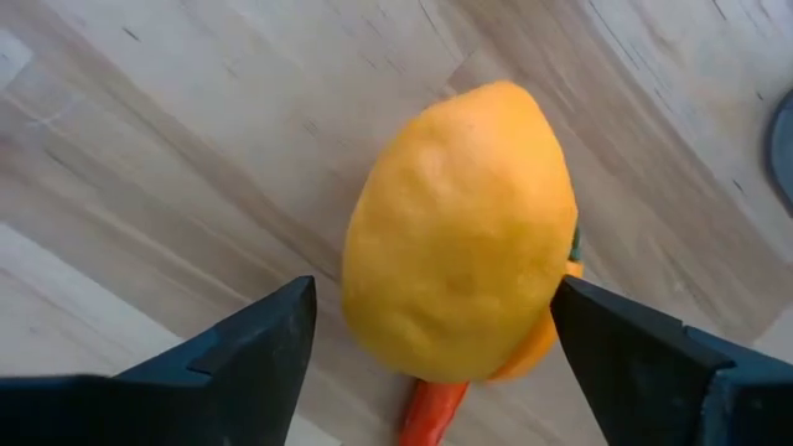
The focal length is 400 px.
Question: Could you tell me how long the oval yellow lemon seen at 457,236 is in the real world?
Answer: 2.9 inches

